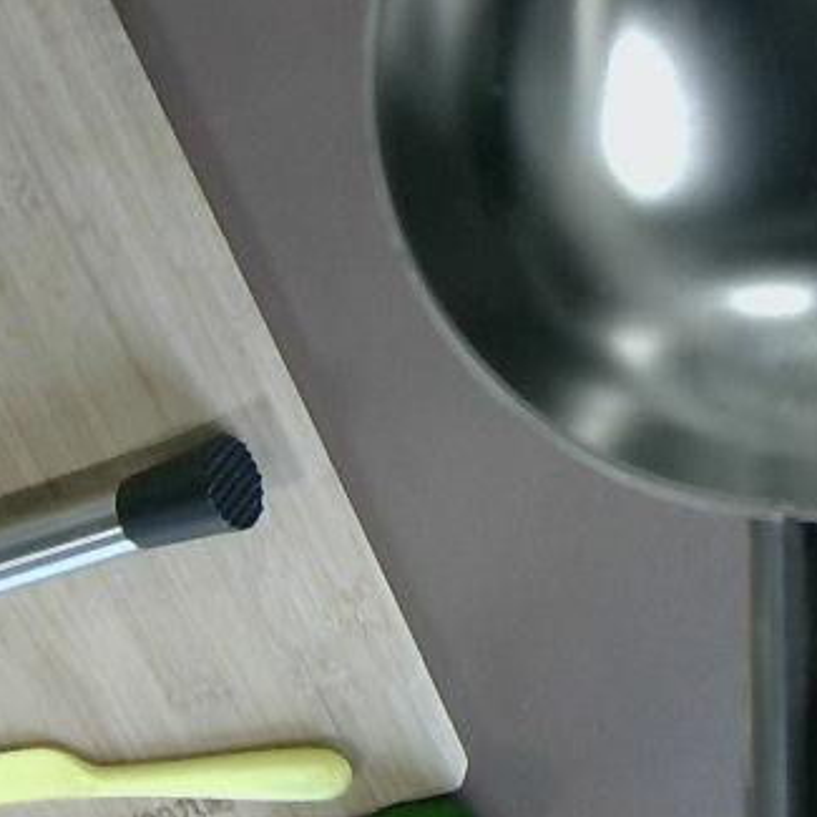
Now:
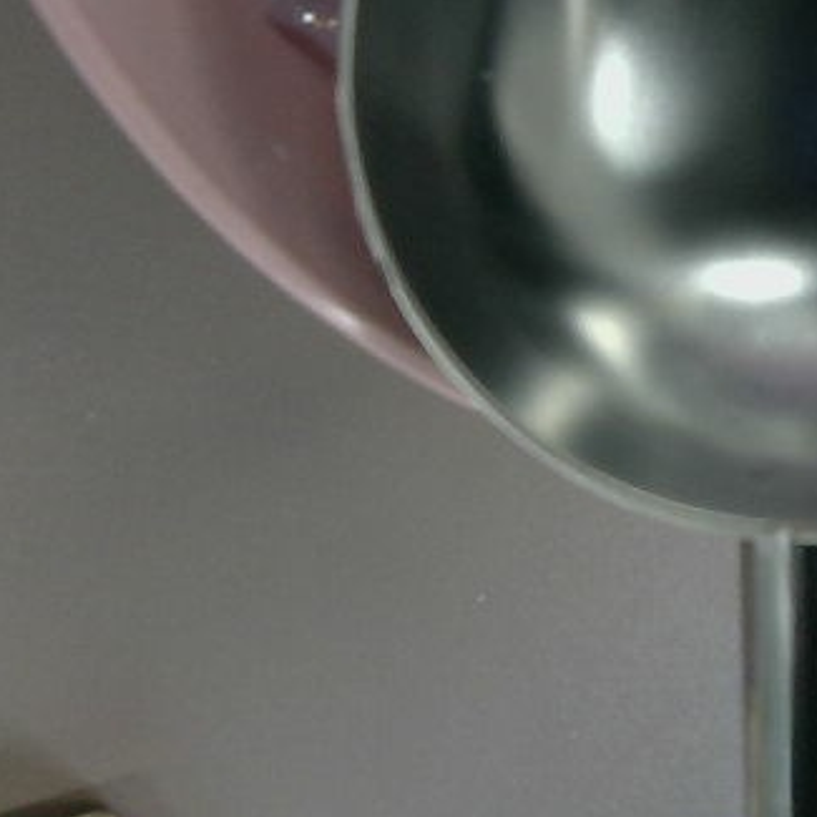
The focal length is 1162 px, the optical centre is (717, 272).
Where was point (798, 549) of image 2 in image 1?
moved
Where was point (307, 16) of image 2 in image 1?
out of view
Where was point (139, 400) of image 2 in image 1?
out of view
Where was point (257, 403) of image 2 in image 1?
out of view
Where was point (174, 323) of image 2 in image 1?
out of view
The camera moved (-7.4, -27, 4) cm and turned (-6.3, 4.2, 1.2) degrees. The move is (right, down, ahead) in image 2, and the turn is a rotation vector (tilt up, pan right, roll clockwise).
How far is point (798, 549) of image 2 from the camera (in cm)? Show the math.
Same point in image 1: it moved, so can't triangulate
Depth ≈ 11.8 cm
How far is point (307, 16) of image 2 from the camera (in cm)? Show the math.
Same point in image 1: out of view, so can't triangulate
Depth ≈ 15.4 cm
